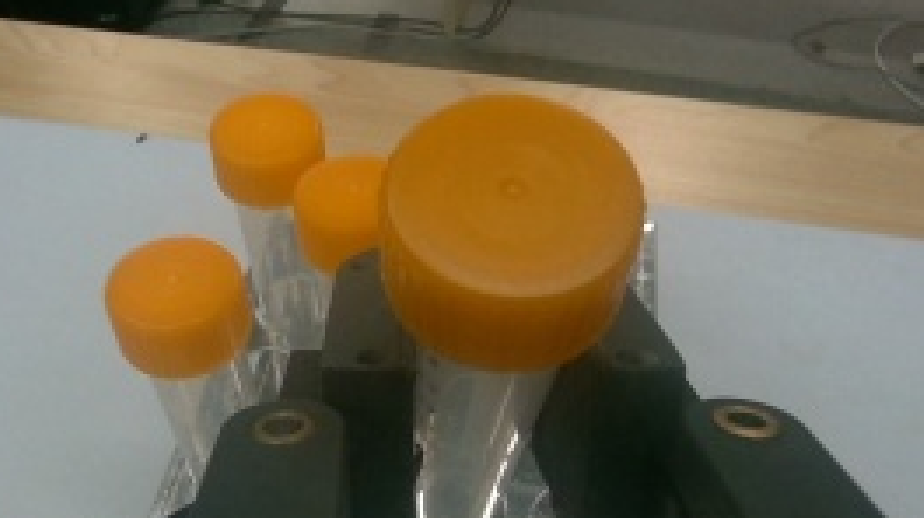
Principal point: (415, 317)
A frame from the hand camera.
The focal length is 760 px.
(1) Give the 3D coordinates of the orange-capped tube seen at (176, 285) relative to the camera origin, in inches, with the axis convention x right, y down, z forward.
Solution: (-1.4, -0.2, 4.5)
